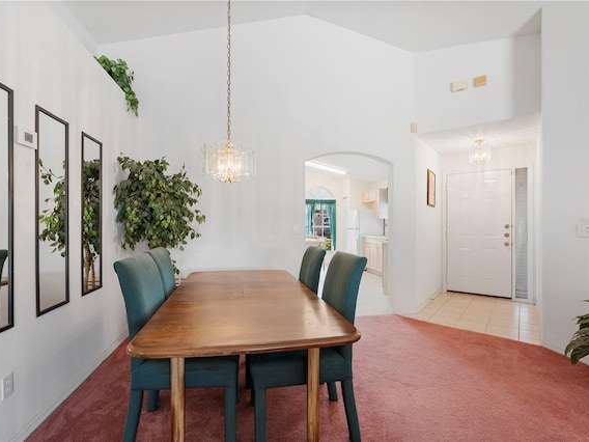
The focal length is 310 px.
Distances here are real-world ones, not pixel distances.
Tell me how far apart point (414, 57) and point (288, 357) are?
13.3 ft

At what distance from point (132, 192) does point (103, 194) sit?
31 centimetres

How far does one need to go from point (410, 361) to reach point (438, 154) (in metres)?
3.59

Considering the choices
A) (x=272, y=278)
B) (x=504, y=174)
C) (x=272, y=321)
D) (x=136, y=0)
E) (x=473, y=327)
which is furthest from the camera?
(x=504, y=174)

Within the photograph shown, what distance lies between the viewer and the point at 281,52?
3839mm

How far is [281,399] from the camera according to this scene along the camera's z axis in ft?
6.65

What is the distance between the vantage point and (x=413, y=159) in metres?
4.06

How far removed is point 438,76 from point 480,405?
356cm

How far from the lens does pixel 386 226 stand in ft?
24.9

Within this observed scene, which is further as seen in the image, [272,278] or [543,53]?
[543,53]

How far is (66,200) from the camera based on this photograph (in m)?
2.11

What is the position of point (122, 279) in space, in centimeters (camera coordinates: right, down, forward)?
(-84, 29, 151)

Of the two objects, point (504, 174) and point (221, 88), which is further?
point (504, 174)

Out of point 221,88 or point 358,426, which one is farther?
point 221,88

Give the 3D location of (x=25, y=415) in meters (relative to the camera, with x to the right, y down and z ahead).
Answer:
(-1.45, 1.05, 1.65)

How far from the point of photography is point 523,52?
11.4ft

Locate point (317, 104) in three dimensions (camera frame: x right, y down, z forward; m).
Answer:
(0.28, -1.44, 3.89)

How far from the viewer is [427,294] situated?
179 inches

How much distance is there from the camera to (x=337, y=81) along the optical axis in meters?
3.94

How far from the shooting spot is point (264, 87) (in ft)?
12.4

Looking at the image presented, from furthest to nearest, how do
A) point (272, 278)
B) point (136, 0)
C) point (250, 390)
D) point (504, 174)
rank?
point (504, 174)
point (136, 0)
point (272, 278)
point (250, 390)

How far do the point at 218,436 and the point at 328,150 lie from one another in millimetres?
3121

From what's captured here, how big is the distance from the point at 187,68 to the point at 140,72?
0.54 m
